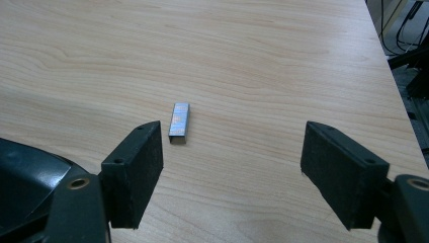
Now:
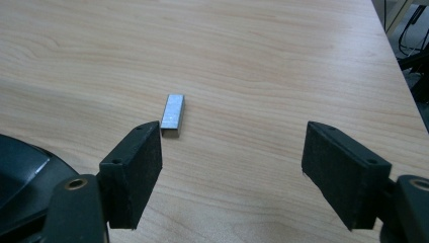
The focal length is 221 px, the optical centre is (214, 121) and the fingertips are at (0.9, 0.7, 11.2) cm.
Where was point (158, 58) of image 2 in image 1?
[162, 66]
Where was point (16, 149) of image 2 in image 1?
[40, 158]
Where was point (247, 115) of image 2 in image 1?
[248, 121]
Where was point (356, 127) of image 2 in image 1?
[350, 130]
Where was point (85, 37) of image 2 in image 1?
[92, 47]
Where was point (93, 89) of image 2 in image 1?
[103, 99]
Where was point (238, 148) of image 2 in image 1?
[240, 152]
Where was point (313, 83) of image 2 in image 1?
[309, 88]
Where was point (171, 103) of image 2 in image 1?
[178, 111]
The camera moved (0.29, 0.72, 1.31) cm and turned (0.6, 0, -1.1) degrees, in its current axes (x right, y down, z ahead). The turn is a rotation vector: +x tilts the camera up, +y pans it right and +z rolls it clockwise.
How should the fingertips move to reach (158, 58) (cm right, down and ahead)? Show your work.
Same point in image 1: (162, 66)
Lens distortion: small
Corrected for the turn = (162, 66) rotated by (-0.6, 0, 1.1) degrees = (163, 67)
Parallax in y = 67 - 58 = 9 px, too small to triangulate
Estimated depth ≈ 22.5 cm
Right of the camera = (x - centre x) × depth / focal length = (158 - 214) × 22.5 / 221 = -5.7 cm
Down from the camera = (y - centre y) × depth / focal length = (58 - 121) × 22.5 / 221 = -6.4 cm
From the fingertips = (right, down, depth) - fingertips = (-5.7, -6.4, 22.5) - (0.9, 0.7, 11.2) = (-6.6, -7.1, 11.3) cm
If I closed now, would that point be between the fingertips? no
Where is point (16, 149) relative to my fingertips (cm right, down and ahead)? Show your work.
Same point in image 1: (40, 158)
Lens distortion: small
Corrected for the turn = (40, 158) rotated by (-0.6, 0, 1.1) degrees = (39, 157)
Parallax in x = 39 - 16 = 23 px
Pixels from centre = 39 - 214 = -175 px
Depth = (focal length × move right - pixels from centre × move ahead) / parallax = (221 × 0.29 - (-175) × 1.31) / 23 = (64.09 - (-229.25)) / 23 = 293.34 / 23 = 12.8 cm
Right of the camera = (x - centre x) × depth / focal length = (16 - 214) × 12.8 / 221 = -11.5 cm
Down from the camera = (y - centre y) × depth / focal length = (149 - 121) × 12.8 / 221 = 1.6 cm
From the fingertips = (right, down, depth) - fingertips = (-11.5, 1.6, 12.8) - (0.9, 0.7, 11.2) = (-12.4, 0.9, 1.6) cm
If I closed now, would that point be between the fingertips? no
